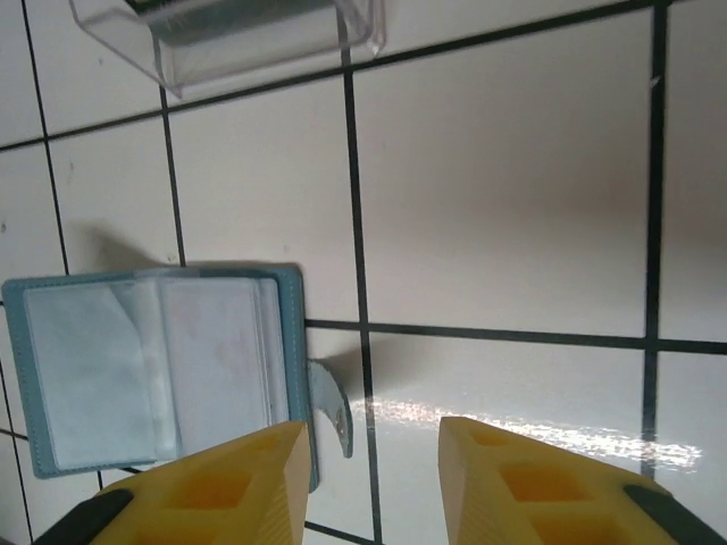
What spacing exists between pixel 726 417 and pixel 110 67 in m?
0.294

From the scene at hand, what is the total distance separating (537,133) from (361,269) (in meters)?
0.080

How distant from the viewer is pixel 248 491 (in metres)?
0.063

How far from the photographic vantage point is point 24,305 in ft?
0.697

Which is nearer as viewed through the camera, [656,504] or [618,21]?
[656,504]

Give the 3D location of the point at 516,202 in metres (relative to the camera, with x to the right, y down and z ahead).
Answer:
(0.051, -0.025, 0.150)

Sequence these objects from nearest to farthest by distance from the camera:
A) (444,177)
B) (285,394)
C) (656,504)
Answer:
(656,504), (444,177), (285,394)

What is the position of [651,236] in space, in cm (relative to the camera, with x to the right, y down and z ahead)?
(8.7, -1.2, 13.4)

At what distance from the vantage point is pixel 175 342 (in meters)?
0.222

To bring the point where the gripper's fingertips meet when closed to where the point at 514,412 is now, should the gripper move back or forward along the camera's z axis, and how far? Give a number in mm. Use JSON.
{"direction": "forward", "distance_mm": 68}

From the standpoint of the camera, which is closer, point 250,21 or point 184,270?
point 250,21

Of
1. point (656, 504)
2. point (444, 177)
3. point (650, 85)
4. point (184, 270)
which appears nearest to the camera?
point (656, 504)

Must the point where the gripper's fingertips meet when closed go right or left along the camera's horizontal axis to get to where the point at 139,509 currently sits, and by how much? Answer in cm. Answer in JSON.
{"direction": "left", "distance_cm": 3.2}

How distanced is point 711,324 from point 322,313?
13.4 cm

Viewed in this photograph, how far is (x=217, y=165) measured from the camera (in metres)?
0.204

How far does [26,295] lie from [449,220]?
0.201 m

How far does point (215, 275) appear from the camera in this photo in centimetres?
21.4

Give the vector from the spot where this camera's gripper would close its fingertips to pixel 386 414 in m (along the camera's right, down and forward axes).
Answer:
(0.008, 0.022, 0.092)

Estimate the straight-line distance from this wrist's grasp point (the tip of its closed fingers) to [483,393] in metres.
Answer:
0.084

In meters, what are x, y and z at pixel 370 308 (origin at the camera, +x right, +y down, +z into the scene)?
(0.003, 0.012, 0.180)

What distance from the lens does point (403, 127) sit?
0.163 meters

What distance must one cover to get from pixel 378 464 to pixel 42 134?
26.2 cm

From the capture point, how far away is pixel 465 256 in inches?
6.31

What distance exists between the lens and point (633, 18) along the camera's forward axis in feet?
0.419

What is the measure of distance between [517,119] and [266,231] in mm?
111

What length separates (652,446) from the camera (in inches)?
5.61

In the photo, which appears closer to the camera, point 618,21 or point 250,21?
point 618,21
